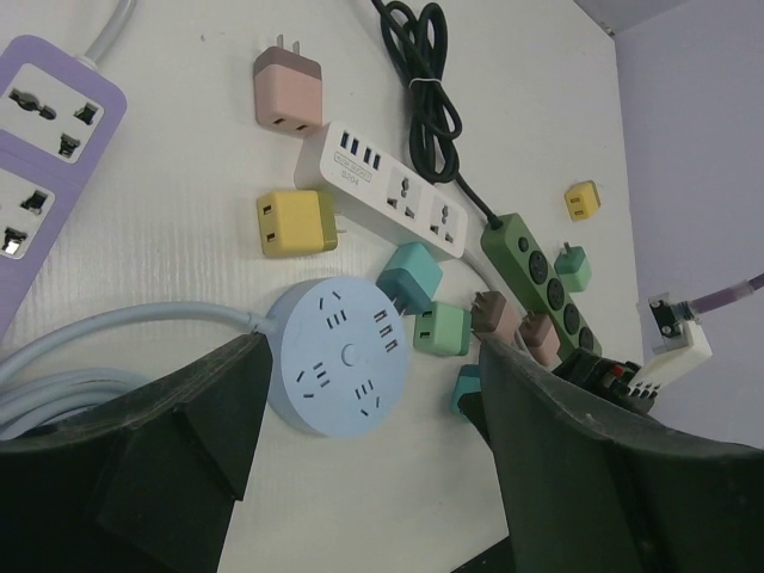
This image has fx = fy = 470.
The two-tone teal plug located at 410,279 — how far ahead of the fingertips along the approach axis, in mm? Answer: 153 millimetres along the approach axis.
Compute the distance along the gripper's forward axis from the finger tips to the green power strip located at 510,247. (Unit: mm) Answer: I'd say 245 millimetres.
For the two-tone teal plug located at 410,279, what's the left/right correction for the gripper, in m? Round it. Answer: Best guess: 0.02 metres right.
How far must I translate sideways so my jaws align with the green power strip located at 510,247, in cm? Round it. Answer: 12 centimetres right, approximately.
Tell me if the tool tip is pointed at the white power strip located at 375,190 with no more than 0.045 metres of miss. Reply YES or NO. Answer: NO
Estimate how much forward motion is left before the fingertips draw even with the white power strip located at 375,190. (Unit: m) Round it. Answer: 0.19 metres more.
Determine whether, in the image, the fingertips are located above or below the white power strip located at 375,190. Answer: In the image, the fingertips are below the white power strip located at 375,190.
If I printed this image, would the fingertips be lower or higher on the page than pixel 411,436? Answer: The fingertips are higher in the image.
